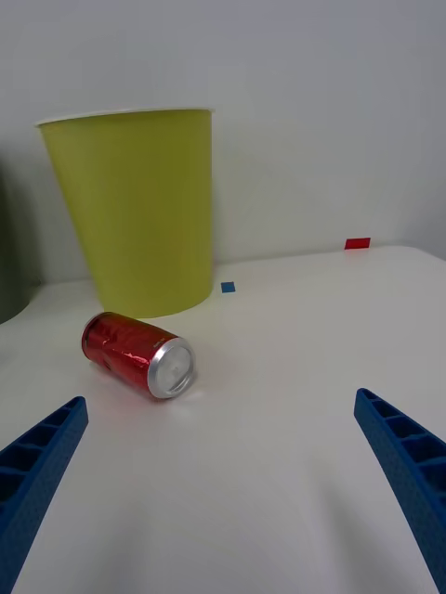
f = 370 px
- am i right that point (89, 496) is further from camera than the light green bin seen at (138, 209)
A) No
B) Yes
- A
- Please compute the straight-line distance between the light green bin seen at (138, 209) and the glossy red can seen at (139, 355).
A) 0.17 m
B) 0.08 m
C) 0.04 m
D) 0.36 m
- A
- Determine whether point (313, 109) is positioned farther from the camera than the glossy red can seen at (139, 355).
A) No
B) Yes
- B
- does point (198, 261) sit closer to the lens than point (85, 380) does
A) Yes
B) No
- B
